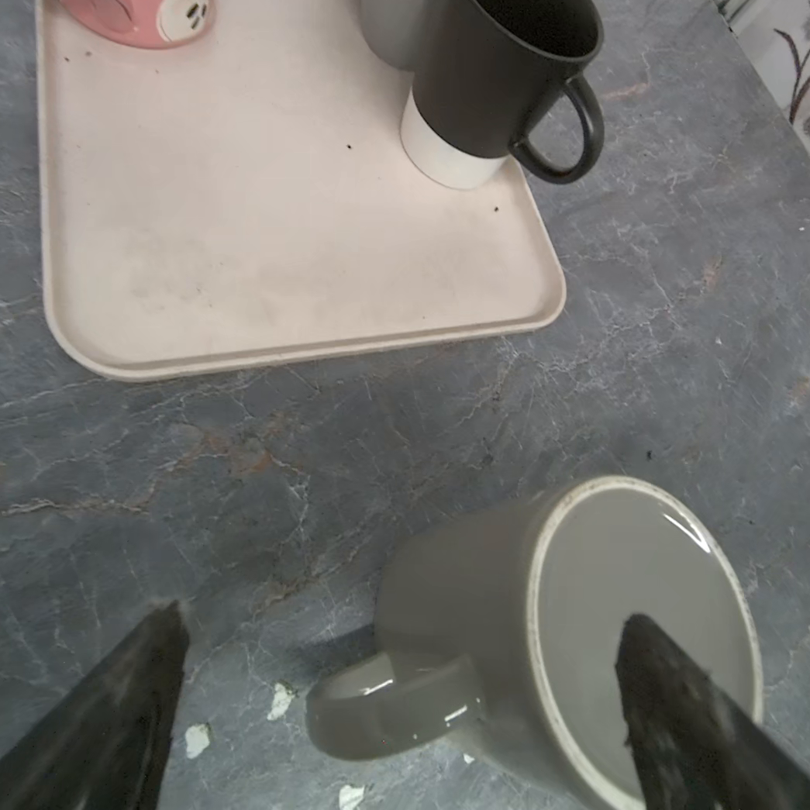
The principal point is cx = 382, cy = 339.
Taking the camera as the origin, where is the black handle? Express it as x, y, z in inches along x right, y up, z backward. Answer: (3.5, 4.6, -10.3)
